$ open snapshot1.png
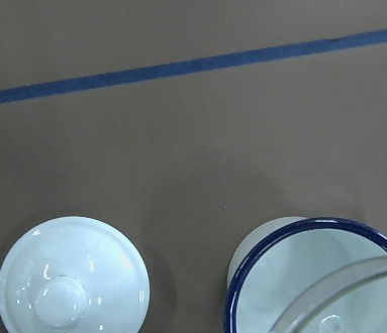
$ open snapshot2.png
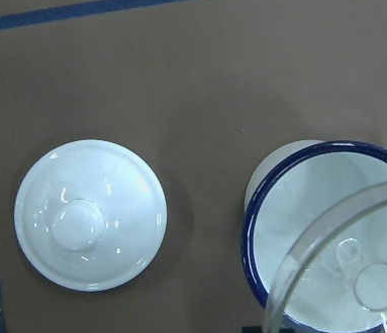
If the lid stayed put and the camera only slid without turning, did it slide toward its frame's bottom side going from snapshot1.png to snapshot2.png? Yes.
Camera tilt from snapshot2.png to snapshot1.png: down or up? Up.
